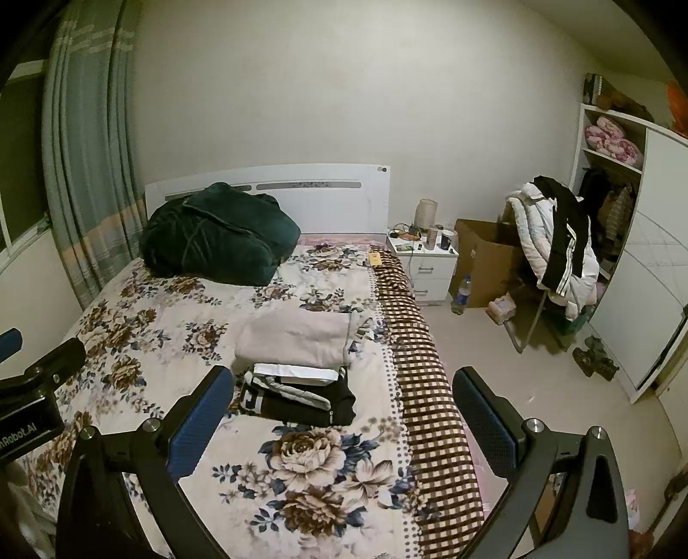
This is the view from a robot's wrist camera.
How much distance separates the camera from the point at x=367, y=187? 1.58 metres
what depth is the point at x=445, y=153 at 1.51 metres
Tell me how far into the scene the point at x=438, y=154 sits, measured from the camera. 1.52 metres
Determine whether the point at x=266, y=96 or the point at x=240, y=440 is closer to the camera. the point at x=240, y=440
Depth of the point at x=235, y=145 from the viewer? 1.40 metres
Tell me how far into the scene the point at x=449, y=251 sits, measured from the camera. 1.59 metres
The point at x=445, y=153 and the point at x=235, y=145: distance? 1.38 metres
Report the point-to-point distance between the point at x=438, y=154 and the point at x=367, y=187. 0.55 metres
